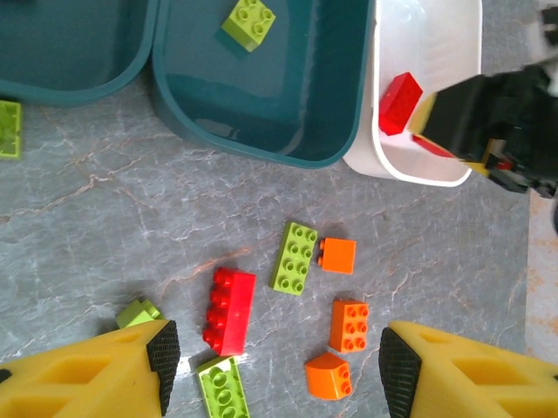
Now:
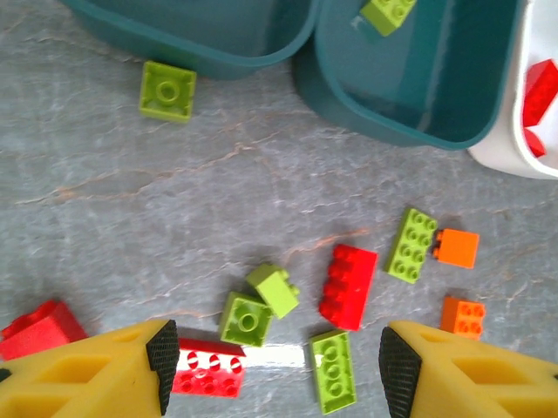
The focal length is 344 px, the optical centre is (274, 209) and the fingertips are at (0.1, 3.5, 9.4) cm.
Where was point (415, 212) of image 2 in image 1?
[295, 226]
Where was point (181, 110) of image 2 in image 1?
[7, 147]
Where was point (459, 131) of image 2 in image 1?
[325, 148]
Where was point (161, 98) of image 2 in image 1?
out of view
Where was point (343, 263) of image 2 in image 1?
[221, 288]
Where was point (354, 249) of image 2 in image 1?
[233, 272]
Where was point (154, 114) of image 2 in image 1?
out of view
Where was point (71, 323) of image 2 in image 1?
out of view
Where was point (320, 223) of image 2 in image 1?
[197, 248]
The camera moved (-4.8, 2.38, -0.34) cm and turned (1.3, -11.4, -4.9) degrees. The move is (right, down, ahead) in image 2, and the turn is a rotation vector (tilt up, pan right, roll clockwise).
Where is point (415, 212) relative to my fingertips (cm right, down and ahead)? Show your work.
Same point in image 1: (295, 226)
Lens distortion: small
Without the rotation = (295, 226) rotated by (-1.3, 11.4, 4.9) degrees = (364, 239)
Parallax in x = 364 − 415 = -51 px
Pixels from centre = 364 − 274 = 90 px
Depth = (focal length × move right − pixels from centre × move ahead) / parallax = (344 × (-4.8) − 90 × (-0.34)) / (-51) = (-1651.2 − (-30.6)) / (-51) = -1620.6 / (-51) = 31.8 cm
Right of the camera = (x − centre x) × depth / focal length = (415 − 274) × 31.8 / 344 = 13.0 cm
Down from the camera = (y − centre y) × depth / focal length = (212 − 209) × 31.8 / 344 = 0.3 cm
From the fingertips = (right, down, depth) − fingertips = (13.0, 0.3, 31.8) − (0.1, 3.5, 9.4) = (12.9, -3.2, 22.4) cm
If I closed now, would that point be between the fingertips? no
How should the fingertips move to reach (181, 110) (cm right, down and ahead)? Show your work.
Same point in image 1: (7, 147)
Lens distortion: small
Without the rotation = (7, 147) rotated by (-1.3, 11.4, 4.9) degrees = (109, 145)
Parallax in x = 109 − 181 = -72 px
Pixels from centre = 109 − 274 = -165 px
Depth = (focal length × move right − pixels from centre × move ahead) / parallax = (344 × (-4.8) − (-165) × (-0.34)) / (-72) = (-1651.2 − 56.1) / (-72) = -1707.3 / (-72) = 23.7 cm
Right of the camera = (x − centre x) × depth / focal length = (181 − 274) × 23.7 / 344 = -6.4 cm
Down from the camera = (y − centre y) × depth / focal length = (110 − 209) × 23.7 / 344 = -6.8 cm
From the fingertips = (right, down, depth) − fingertips = (-6.4, -6.8, 23.7) − (0.1, 3.5, 9.4) = (-6.5, -10.3, 14.3) cm
If I closed now, would that point be between the fingertips? no
